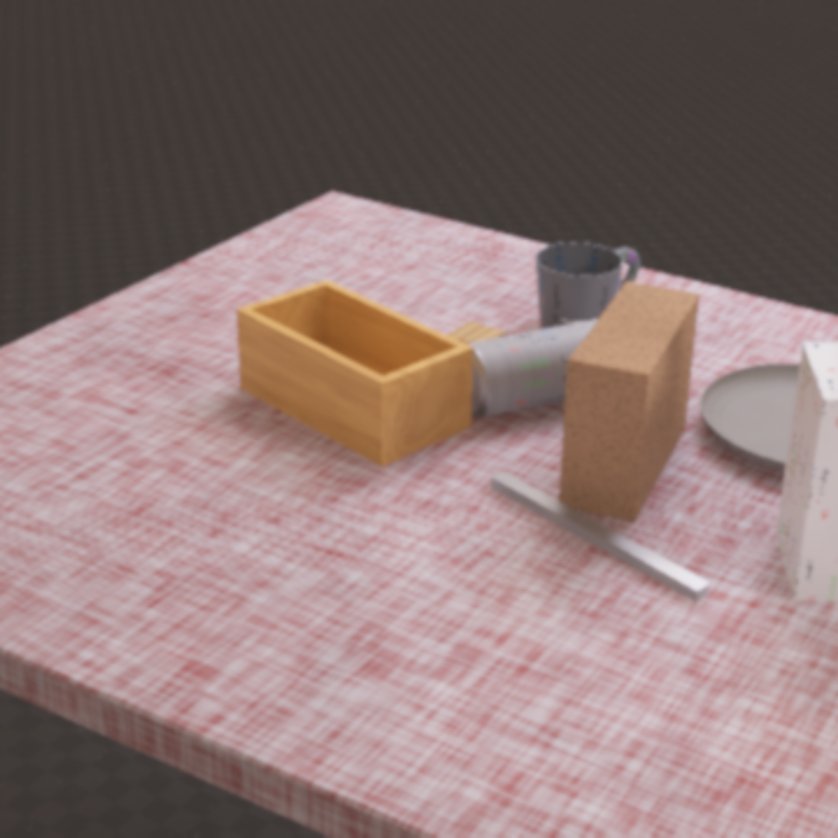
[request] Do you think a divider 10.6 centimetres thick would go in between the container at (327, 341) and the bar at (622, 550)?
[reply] no
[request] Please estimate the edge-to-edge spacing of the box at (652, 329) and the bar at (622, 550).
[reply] 0.5 centimetres
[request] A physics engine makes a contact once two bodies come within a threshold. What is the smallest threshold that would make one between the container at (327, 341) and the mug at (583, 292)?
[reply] 14.7 centimetres
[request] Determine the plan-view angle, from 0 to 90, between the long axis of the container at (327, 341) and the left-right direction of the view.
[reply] 47 deg
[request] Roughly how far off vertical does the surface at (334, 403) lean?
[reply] 0 deg
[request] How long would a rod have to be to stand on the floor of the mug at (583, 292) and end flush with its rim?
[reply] 5.4 centimetres
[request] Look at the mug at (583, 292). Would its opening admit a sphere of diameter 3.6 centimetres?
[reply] yes
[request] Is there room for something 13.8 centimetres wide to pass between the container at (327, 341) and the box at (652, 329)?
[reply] no
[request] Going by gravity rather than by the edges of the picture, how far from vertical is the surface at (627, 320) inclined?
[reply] 90 deg
